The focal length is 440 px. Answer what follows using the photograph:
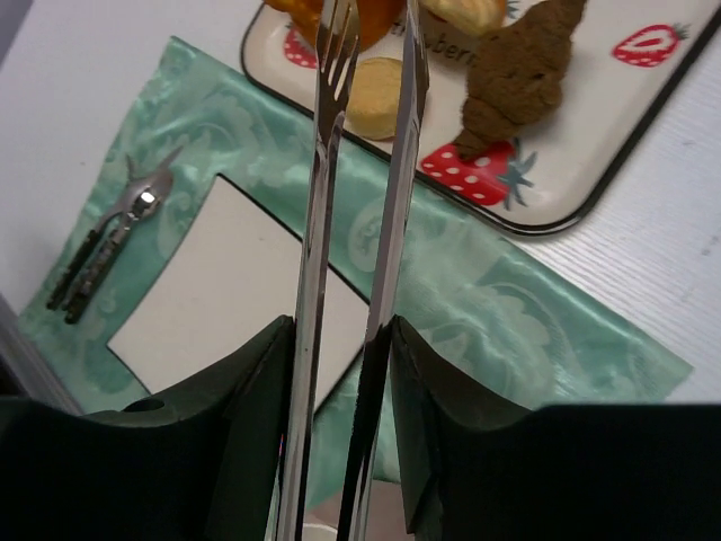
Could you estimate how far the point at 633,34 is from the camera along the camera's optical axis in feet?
1.003

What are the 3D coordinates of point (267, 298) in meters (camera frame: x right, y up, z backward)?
(-0.083, -0.019, -0.391)

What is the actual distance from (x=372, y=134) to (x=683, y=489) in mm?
351

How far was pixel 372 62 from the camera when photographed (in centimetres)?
34.2

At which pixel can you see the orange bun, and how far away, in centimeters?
(377, 18), 36.4 centimeters

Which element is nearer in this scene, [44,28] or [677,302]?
[677,302]

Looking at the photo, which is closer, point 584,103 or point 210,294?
point 584,103

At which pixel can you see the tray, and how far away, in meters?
[586, 186], 0.302 meters

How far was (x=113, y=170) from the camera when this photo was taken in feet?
1.605

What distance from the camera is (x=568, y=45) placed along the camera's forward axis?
0.895 feet

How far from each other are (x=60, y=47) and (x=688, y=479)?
742mm

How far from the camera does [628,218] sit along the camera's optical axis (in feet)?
0.979

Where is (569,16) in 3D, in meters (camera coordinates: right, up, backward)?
(0.127, 0.159, -0.265)

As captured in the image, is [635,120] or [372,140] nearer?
[635,120]

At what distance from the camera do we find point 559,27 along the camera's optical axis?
0.267m

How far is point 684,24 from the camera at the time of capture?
0.961ft

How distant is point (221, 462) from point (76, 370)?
0.516 m

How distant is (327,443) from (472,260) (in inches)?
7.40

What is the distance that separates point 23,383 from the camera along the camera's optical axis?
0.515 meters

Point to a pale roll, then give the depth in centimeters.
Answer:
(371, 96), 33.9 centimeters
